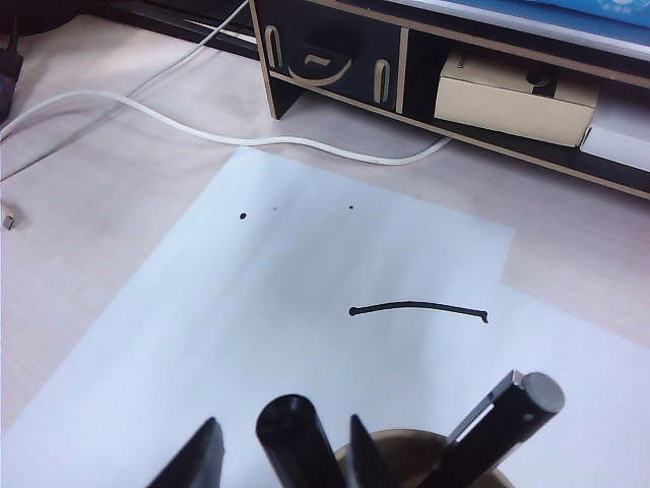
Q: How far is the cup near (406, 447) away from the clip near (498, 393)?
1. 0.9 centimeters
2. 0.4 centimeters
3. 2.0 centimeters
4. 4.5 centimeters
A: 4. 4.5 centimeters
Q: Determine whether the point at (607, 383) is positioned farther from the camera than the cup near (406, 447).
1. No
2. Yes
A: 2. Yes
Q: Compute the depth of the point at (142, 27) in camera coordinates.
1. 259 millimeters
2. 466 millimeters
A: 2. 466 millimeters
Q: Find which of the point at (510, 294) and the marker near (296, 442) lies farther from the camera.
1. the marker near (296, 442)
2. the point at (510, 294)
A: 2. the point at (510, 294)
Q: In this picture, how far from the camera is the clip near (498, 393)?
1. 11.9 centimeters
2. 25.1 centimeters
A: 1. 11.9 centimeters
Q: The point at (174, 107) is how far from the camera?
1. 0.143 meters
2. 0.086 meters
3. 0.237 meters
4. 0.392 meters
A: 4. 0.392 meters
